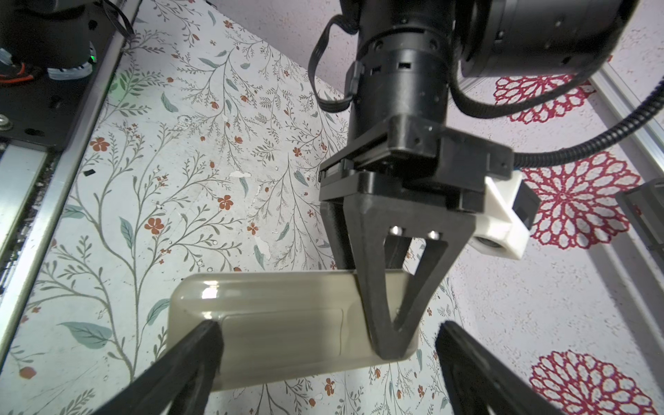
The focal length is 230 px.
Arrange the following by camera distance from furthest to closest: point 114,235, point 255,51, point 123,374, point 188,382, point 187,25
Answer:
point 255,51
point 187,25
point 114,235
point 123,374
point 188,382

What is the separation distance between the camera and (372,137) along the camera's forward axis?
4.61 inches

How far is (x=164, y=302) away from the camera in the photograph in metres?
0.221

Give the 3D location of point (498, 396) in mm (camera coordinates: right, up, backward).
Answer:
(46, -49, -62)

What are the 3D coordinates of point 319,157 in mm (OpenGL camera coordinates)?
(-19, 80, -452)

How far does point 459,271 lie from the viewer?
64.2 cm

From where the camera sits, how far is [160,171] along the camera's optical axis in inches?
10.28

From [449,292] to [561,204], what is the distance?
12.02 inches

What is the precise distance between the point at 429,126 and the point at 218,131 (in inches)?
12.11

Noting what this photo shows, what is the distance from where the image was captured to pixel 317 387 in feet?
0.933

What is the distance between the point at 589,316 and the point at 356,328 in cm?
61.7

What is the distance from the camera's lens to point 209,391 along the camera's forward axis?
0.292ft

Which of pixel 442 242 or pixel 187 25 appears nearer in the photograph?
pixel 442 242

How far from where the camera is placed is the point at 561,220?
20.03 inches

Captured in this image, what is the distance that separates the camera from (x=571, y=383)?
456mm

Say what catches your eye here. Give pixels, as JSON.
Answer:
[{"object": "remote control", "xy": [287, 323]}]

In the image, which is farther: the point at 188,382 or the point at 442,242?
the point at 442,242

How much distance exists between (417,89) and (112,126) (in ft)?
1.000
